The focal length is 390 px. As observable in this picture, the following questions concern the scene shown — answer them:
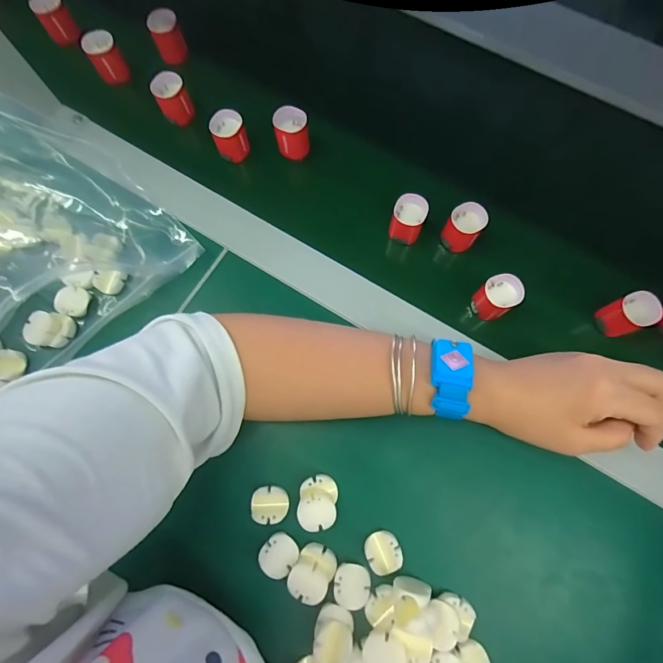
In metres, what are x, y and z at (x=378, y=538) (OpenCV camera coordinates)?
(0.034, 0.151, 0.281)

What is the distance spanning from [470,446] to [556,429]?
0.074 meters

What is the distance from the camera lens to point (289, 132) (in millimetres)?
360

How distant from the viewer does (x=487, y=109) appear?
736 mm

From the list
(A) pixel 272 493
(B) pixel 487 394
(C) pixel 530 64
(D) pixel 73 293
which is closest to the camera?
(B) pixel 487 394

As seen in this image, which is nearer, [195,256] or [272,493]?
[272,493]

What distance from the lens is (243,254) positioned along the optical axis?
1.135 ft

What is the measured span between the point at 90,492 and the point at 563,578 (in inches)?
12.27

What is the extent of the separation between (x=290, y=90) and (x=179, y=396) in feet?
2.288

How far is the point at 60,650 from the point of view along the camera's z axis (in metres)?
0.137

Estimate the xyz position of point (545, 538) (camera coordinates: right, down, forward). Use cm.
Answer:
(15.7, 15.1, 28.2)

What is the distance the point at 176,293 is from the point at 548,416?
29.6 cm

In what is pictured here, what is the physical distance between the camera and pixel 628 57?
414mm

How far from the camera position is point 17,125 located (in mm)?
351

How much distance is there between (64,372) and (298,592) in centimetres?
21.1

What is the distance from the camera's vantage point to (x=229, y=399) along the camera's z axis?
250 mm

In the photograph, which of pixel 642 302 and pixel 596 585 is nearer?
pixel 596 585

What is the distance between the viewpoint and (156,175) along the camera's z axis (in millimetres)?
364

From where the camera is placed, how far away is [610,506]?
0.289 m

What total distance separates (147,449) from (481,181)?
81.1 cm

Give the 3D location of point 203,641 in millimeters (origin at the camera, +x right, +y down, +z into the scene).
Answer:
(-65, 157, 196)

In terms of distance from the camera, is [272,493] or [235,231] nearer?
[272,493]

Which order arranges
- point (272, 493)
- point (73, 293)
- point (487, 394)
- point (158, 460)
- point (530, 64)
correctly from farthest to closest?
point (530, 64), point (73, 293), point (272, 493), point (487, 394), point (158, 460)
